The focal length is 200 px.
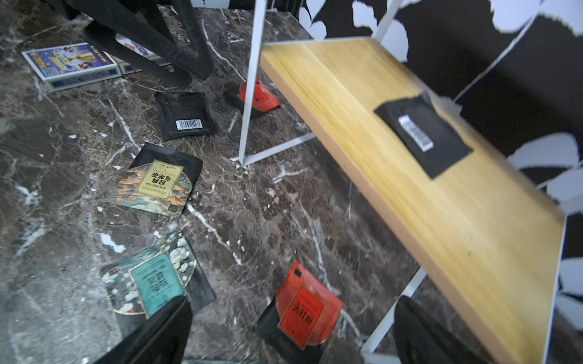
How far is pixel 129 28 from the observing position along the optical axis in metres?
0.114

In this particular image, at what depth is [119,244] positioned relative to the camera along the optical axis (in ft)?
0.730

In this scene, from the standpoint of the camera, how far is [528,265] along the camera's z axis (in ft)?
0.500

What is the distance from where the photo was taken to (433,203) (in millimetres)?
154

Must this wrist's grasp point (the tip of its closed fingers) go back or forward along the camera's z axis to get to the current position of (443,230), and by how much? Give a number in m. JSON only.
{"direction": "forward", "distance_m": 0.048}

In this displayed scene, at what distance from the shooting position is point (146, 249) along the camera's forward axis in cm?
22.4

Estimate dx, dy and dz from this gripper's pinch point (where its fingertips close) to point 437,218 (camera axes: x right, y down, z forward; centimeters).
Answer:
(10.6, -3.0, 5.2)

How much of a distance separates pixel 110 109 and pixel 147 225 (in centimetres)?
18.3

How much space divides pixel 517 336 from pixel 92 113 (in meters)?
0.477

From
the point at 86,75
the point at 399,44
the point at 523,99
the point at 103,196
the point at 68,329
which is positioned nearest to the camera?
the point at 68,329

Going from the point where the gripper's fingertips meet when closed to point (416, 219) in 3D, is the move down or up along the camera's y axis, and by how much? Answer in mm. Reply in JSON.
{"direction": "up", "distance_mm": 30}

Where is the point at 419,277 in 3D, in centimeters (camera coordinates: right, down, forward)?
(20.0, 12.9, 31.1)

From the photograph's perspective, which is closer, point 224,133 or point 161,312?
point 161,312

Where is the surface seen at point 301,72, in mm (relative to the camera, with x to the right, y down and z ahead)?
(12, -99, 189)

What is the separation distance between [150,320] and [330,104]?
0.176 m

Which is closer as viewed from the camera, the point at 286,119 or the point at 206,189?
the point at 206,189

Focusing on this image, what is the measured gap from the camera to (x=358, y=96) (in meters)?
0.198

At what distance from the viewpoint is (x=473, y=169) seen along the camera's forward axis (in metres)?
0.196

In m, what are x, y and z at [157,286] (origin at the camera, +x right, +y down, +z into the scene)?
(-0.137, 0.097, 0.212)

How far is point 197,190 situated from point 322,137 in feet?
0.635

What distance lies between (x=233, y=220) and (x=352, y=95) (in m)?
0.198

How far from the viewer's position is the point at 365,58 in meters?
0.246

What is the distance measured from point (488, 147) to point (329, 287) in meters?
0.242

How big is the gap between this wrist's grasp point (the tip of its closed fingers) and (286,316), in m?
0.164

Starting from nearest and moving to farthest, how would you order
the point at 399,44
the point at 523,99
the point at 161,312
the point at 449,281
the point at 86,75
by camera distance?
the point at 161,312
the point at 449,281
the point at 86,75
the point at 523,99
the point at 399,44

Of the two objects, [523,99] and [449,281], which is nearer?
[449,281]

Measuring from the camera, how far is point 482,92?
382 mm
